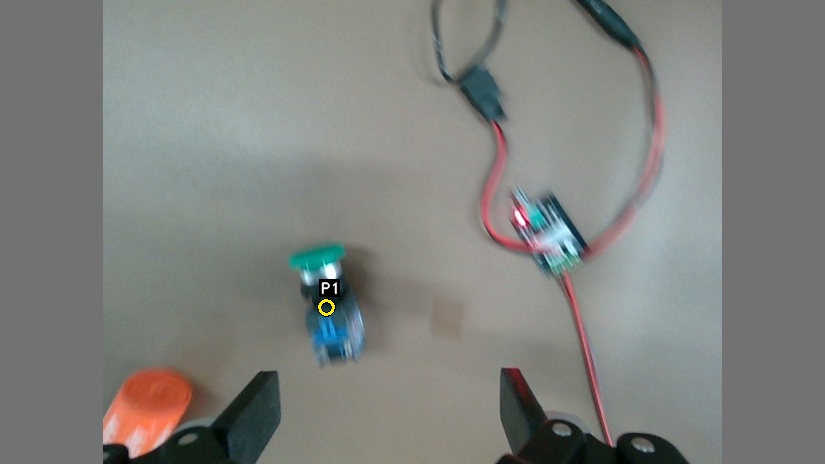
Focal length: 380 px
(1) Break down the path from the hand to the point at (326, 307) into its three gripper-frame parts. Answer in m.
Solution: left: 0.050 m, up: 0.006 m, forward: 0.090 m
